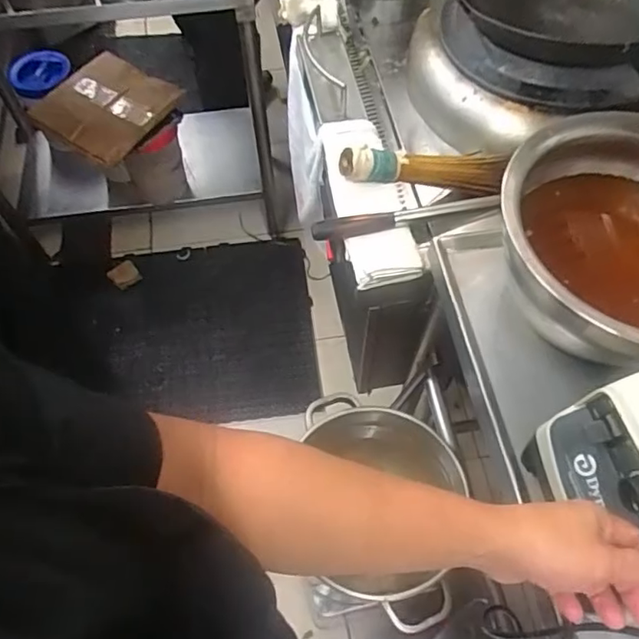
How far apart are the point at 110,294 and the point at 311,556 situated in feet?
4.99

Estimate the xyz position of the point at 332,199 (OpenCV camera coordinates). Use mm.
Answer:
(22, -208, 997)

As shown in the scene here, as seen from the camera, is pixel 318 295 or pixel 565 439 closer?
pixel 565 439

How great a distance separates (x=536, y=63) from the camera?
936 mm

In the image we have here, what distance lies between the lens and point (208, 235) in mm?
1868

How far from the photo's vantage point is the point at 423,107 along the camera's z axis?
112.2cm

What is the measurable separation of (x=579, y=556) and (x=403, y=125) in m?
0.88

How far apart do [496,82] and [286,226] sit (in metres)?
0.95

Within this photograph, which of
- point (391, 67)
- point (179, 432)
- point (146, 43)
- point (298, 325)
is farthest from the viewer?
point (146, 43)

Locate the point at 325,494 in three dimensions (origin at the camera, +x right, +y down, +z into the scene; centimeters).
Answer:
(0.4, 11.9, 39.1)

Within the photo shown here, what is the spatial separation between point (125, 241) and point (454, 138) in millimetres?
1155

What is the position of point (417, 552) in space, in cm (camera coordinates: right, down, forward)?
(7.0, 16.6, 41.1)

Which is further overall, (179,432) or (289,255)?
(289,255)

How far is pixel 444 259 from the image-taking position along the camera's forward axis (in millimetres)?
753

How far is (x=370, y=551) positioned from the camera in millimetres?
403

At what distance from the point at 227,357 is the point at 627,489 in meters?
1.31

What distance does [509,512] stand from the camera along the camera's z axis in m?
0.42

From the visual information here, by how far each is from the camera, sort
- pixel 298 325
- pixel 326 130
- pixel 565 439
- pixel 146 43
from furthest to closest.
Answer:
pixel 146 43, pixel 298 325, pixel 326 130, pixel 565 439

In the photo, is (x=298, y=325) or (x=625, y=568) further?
(x=298, y=325)

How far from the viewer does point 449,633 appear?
3.152ft

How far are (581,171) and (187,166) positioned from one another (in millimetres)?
1197

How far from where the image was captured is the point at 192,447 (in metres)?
0.38

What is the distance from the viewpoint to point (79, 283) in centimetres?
175.9
